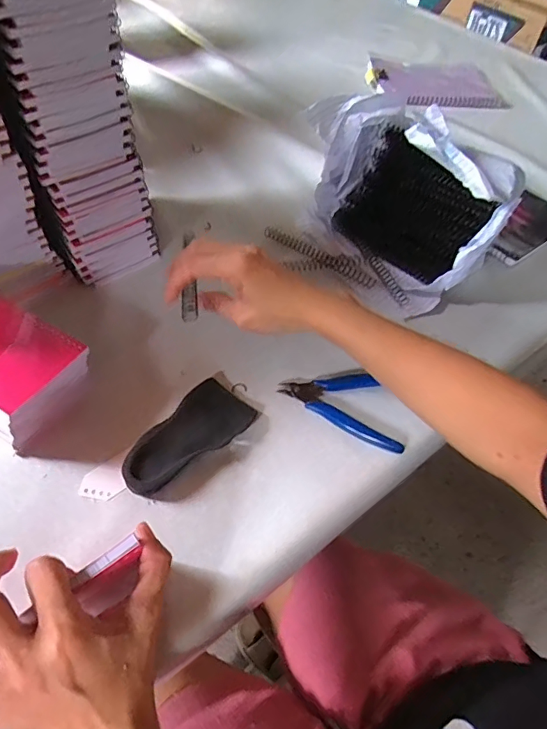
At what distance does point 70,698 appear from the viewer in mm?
241

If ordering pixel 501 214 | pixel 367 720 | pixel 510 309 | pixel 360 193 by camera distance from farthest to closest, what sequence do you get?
pixel 360 193 > pixel 510 309 > pixel 501 214 > pixel 367 720

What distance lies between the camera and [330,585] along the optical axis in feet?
1.59

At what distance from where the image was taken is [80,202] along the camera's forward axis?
0.45m

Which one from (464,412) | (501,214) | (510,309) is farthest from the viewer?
(510,309)

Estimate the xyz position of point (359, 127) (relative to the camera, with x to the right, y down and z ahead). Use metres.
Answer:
(0.094, -0.260, 0.516)

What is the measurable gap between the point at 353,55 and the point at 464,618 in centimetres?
92.6

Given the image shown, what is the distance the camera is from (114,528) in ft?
1.19

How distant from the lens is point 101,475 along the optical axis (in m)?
0.39

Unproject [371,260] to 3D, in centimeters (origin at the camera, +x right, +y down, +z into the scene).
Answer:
(11.4, -12.1, 54.8)

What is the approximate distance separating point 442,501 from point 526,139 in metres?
0.82

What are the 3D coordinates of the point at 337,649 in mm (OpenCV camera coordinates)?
(62, 276, 454)

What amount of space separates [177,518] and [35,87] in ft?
1.18

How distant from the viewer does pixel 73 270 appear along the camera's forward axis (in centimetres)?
51.1

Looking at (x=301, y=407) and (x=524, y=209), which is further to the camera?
(x=524, y=209)

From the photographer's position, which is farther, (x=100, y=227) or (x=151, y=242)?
(x=151, y=242)

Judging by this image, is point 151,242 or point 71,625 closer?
point 71,625

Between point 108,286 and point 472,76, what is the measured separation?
0.78 m

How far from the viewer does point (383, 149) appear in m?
0.57

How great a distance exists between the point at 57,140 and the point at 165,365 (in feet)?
0.71

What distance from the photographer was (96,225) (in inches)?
18.74

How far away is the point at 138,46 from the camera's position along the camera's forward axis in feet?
3.00

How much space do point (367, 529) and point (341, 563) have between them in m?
0.74
